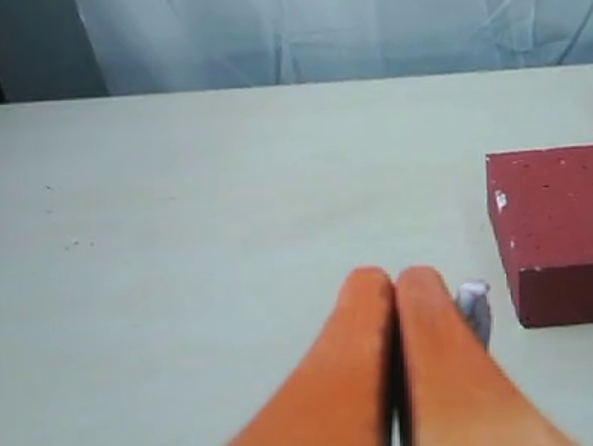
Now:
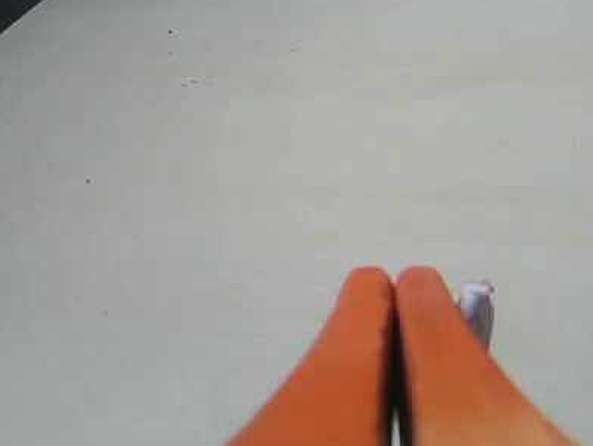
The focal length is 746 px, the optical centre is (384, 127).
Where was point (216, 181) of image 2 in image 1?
[109, 354]
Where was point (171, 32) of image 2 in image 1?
[50, 187]
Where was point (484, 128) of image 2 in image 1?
[351, 267]
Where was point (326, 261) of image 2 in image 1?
[218, 428]
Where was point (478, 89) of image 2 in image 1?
[344, 224]
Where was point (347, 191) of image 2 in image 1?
[232, 349]
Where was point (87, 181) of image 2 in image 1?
out of view
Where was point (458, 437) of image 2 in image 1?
on the gripper
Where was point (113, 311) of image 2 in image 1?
out of view
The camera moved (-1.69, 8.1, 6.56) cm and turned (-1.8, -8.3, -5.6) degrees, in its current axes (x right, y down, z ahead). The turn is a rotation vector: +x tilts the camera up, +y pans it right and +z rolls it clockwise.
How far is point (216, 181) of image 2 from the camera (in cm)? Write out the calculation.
In image 1: (109, 354)
Lens distortion: small
With the camera's turn undone = (109, 354) rotated by (1.8, 8.3, 5.6) degrees = (210, 298)
Disparity in y = 298 − 181 = 117 px
Pixels from centre = 298 − 127 = 171 px
Depth = (focal length × move down − pixels from centre × move ahead) / disparity = (746 × 8.1 − 171 × 6.56) / 117 = (6042.6 − 1121.76) / 117 = 4920.84 / 117 = 42.1 cm
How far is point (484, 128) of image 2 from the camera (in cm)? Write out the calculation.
In image 1: (351, 267)
Lens distortion: small
With the camera's turn undone = (351, 267) rotated by (1.8, 8.3, 5.6) degrees = (447, 245)
Disparity in y = 245 − 128 = 117 px
Pixels from centre = 245 − 127 = 118 px
Depth = (focal length × move down − pixels from centre × move ahead) / disparity = (746 × 8.1 − 118 × 6.56) / 117 = (6042.6 − 774.08) / 117 = 5268.52 / 117 = 45.0 cm
